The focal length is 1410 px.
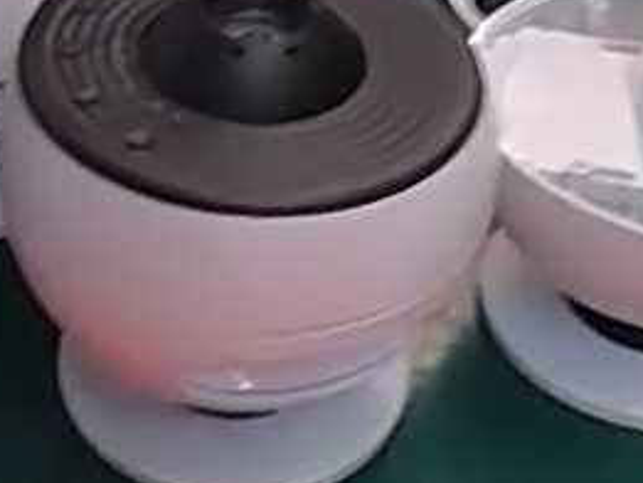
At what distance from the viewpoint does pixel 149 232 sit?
11.25 inches

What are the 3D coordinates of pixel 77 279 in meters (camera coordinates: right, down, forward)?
(-0.052, 0.008, 0.301)

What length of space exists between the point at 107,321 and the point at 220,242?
0.125 feet

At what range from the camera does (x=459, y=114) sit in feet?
1.006

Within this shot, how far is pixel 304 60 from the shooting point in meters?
0.304

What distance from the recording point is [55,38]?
31.6cm

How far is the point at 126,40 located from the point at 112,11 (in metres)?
0.013

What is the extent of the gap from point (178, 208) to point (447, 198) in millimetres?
60

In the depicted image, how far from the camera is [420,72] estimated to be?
31.5 centimetres

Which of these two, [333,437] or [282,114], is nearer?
[282,114]

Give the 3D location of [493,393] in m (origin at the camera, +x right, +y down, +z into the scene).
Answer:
(0.049, 0.043, 0.410)

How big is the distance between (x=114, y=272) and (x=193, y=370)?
3.2 cm

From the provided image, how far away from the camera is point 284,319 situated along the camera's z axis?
304mm

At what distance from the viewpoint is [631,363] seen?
40.1cm

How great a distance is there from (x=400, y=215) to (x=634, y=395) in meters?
0.131

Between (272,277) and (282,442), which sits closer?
(272,277)

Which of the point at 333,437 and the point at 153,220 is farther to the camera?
the point at 333,437

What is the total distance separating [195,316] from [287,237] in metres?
0.030

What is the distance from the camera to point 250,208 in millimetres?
282

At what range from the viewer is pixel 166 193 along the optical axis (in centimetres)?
28.2

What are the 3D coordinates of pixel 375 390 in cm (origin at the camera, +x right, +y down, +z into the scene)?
(1.3, 3.7, 35.6)
